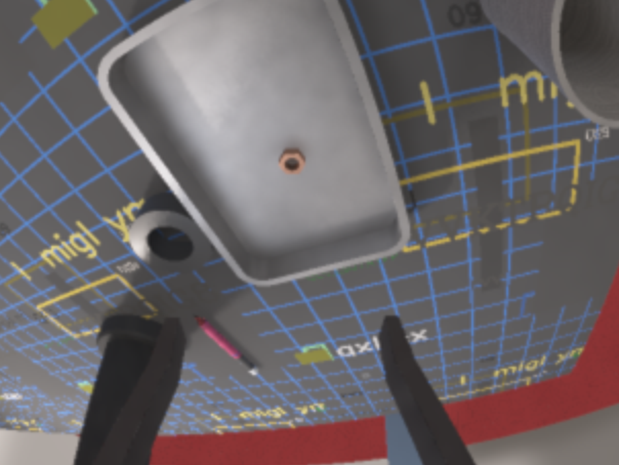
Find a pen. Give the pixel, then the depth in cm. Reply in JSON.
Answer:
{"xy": [226, 345], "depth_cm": 33.4}

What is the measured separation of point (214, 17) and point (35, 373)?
54.5 centimetres

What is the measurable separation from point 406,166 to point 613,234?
0.656 feet

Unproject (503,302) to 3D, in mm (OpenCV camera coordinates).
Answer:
(174, 56, 301)

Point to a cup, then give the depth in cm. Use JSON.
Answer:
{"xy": [589, 29], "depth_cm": 12.4}

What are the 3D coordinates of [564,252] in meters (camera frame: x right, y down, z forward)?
(0.209, 0.008, 0.258)

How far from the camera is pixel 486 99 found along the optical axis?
7.20 inches

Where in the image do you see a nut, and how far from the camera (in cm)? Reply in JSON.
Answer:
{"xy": [292, 166], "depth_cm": 20.9}

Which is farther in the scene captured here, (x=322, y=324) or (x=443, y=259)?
(x=322, y=324)

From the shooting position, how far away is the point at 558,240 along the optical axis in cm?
25.0

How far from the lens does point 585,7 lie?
0.121 meters

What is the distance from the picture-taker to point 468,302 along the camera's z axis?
0.301 metres

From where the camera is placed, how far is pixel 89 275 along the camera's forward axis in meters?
0.277

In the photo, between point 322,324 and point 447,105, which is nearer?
point 447,105

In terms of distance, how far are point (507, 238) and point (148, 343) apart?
1.035 feet

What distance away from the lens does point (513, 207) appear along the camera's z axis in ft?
0.760

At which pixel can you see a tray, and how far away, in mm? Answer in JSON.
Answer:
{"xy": [259, 107], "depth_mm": 187}

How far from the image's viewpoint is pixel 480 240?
0.830 feet

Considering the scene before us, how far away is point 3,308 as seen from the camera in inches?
12.24

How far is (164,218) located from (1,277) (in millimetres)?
226

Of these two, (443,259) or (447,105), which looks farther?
(443,259)
